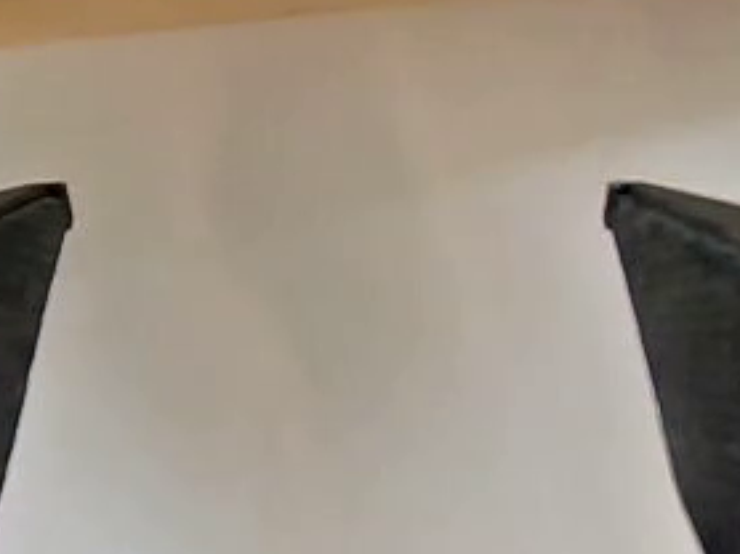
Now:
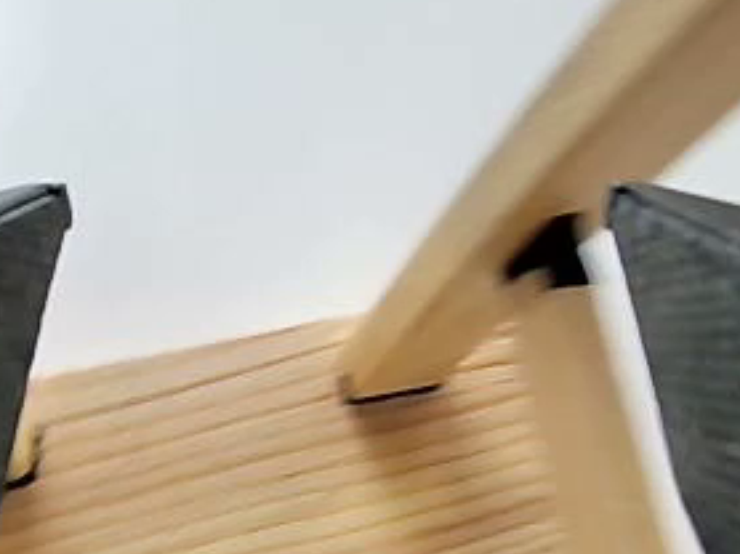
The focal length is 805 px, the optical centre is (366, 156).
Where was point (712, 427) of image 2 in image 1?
on the gripper
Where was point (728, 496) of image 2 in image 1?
on the gripper
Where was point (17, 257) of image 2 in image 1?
on the gripper
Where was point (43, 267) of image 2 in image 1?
on the gripper
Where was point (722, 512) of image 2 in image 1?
on the gripper
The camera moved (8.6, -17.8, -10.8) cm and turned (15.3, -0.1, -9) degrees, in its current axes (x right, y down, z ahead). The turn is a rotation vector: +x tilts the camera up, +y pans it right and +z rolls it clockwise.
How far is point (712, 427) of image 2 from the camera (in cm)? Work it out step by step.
In image 1: it moves with the camera, so can't triangulate
Depth by eye ≈ 7.8 cm
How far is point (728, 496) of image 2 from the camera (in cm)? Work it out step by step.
In image 1: it moves with the camera, so can't triangulate
Depth by eye ≈ 7.6 cm
